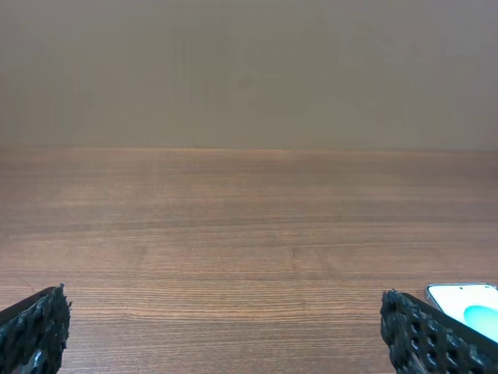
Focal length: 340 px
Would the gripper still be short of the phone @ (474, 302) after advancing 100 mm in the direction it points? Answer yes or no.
yes

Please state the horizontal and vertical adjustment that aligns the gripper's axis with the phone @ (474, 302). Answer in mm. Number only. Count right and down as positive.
(225, 160)

